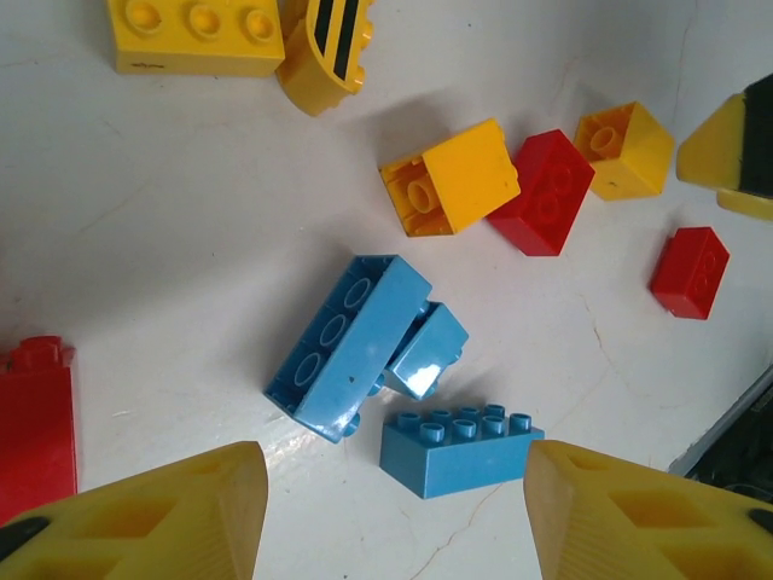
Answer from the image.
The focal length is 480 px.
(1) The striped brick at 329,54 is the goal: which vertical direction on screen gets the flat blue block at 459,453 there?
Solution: up
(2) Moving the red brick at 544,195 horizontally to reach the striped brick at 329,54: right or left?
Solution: left
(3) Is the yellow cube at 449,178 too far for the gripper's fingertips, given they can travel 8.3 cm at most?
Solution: yes
